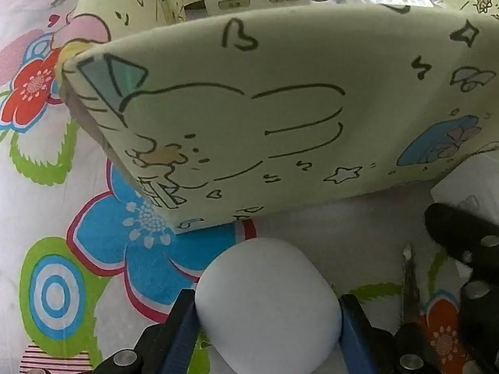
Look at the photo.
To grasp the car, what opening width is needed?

no car visible

To pick up the rounded white case, how wide is it across?

around 4.6 cm

